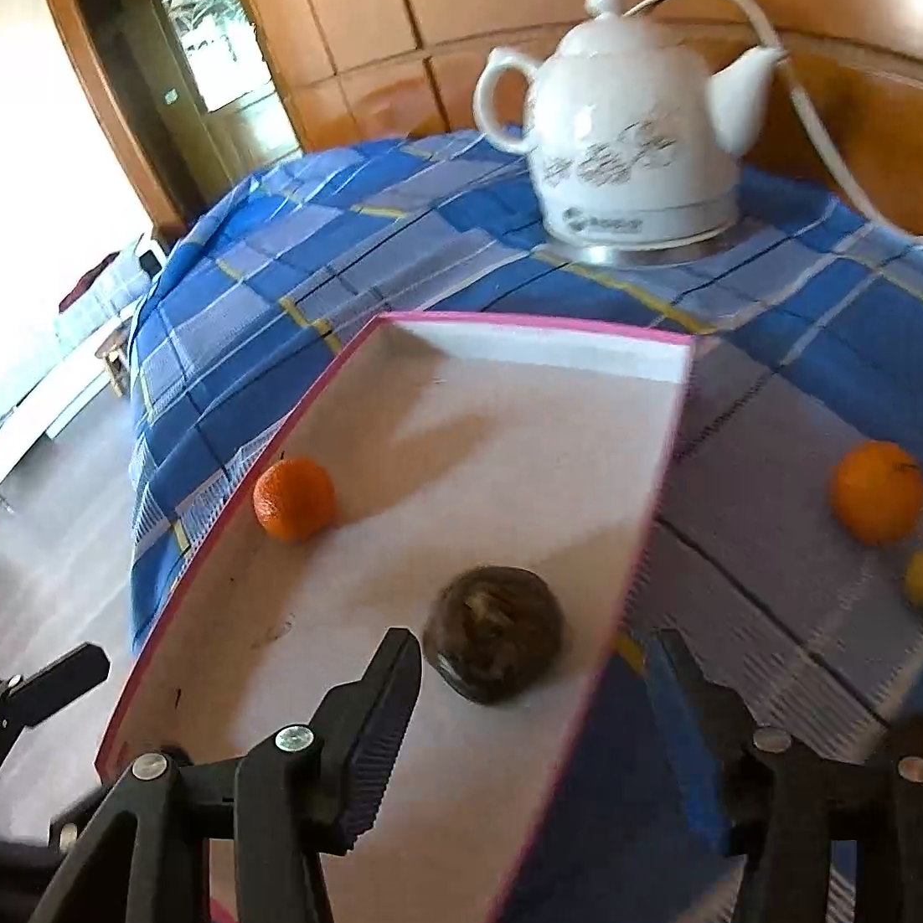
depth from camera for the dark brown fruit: 16.3 centimetres
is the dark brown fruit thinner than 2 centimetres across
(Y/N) N
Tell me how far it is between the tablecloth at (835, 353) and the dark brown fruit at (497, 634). 23.1 centimetres
